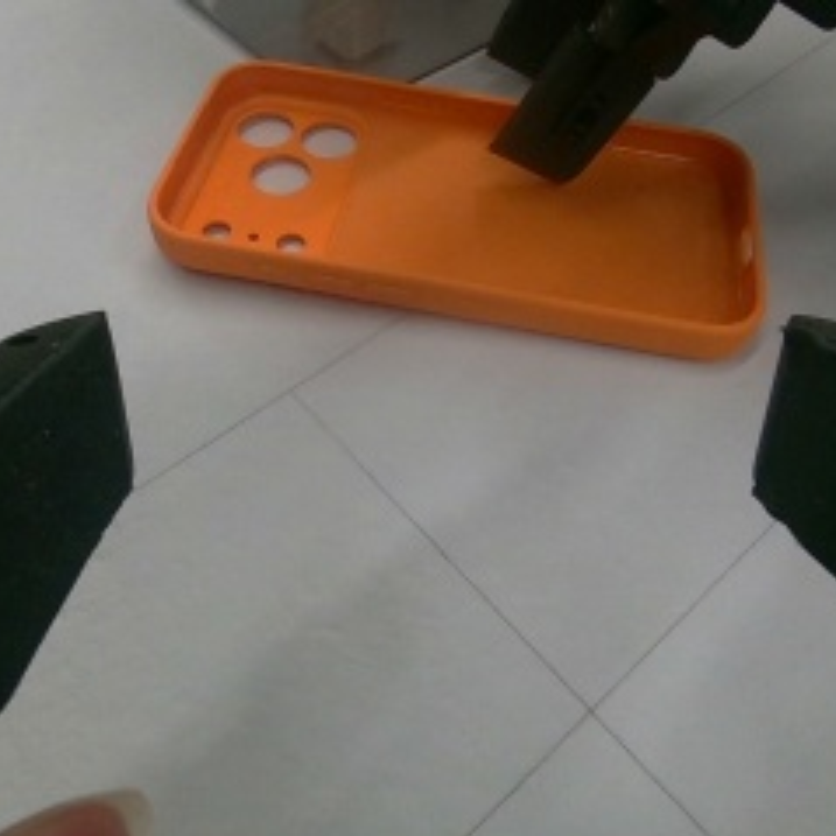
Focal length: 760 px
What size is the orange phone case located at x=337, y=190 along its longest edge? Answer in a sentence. The longest side of the orange phone case located at x=337, y=190 is approximately 0.155 m.
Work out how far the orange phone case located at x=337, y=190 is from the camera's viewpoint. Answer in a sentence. The orange phone case located at x=337, y=190 has a depth from the camera of 0.209 m.
